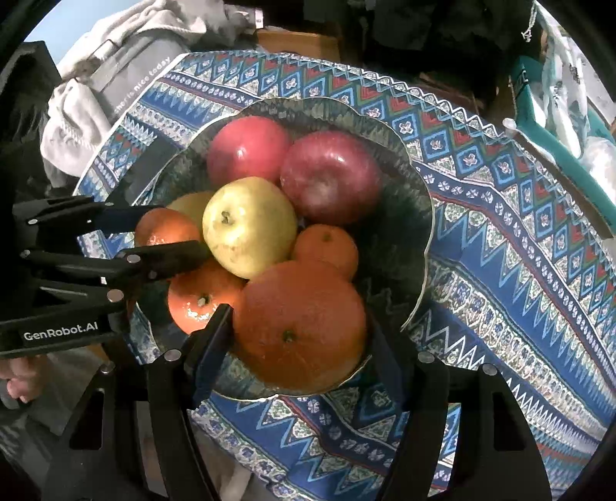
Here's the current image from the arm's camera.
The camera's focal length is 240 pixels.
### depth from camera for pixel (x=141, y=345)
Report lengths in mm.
189 millimeters

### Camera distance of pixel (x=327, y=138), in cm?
14.5 centimeters

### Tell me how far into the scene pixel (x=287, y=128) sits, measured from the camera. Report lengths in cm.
18.2 centimeters

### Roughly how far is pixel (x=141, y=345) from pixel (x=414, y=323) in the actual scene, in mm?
247 millimeters

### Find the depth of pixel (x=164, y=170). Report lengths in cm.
20.2 centimeters

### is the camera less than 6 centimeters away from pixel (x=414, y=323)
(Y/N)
N

